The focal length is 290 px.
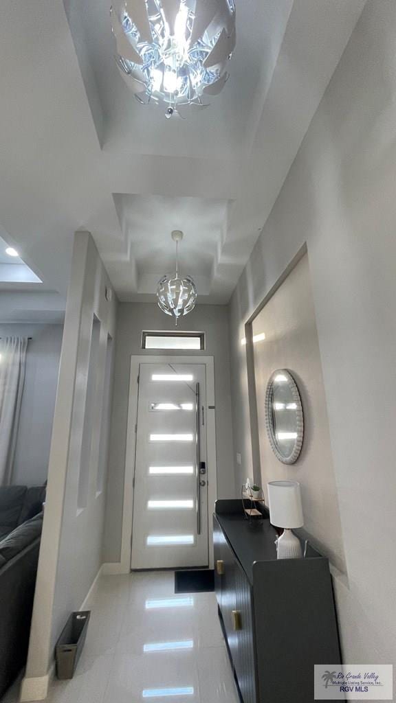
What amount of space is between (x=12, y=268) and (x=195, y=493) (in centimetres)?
353

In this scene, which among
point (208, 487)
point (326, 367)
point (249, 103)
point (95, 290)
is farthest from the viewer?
point (208, 487)

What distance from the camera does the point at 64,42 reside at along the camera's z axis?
126 centimetres

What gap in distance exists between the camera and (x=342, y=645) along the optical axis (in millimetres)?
1247

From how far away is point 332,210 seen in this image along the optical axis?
1375 mm

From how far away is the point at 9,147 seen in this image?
1.71m

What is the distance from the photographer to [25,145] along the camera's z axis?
1.69 metres

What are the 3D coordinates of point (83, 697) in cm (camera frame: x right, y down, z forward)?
(-66, 199, 166)

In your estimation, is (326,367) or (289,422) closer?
(326,367)

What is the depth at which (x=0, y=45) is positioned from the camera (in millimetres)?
1251

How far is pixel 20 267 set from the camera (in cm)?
361

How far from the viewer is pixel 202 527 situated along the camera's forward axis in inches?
130

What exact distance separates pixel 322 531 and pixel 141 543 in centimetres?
243

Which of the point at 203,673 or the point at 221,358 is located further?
the point at 221,358

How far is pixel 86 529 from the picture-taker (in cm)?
258

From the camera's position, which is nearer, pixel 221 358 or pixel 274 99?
pixel 274 99

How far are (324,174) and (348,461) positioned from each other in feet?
4.54

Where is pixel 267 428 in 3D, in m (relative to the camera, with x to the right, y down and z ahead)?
(0.55, 0.60, 2.26)

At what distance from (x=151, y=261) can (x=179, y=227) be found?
71cm

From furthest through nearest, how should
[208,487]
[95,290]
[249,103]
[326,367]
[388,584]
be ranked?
[208,487]
[95,290]
[249,103]
[326,367]
[388,584]

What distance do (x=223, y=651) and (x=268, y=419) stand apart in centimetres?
160

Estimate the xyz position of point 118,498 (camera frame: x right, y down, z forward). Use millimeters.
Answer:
(-904, 1678, 3295)

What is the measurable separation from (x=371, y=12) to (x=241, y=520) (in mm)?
2833
